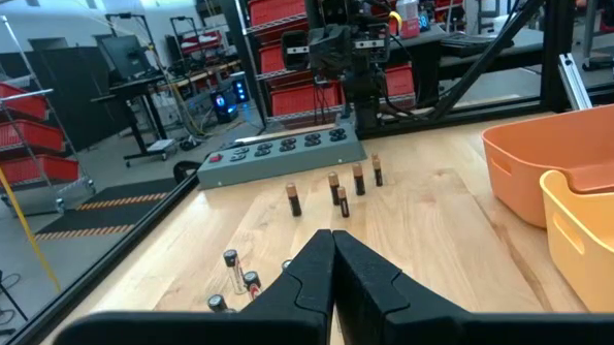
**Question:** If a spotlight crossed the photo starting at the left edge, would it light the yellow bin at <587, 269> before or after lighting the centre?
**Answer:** After.

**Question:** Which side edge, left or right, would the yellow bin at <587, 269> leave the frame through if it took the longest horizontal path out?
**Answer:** Left.

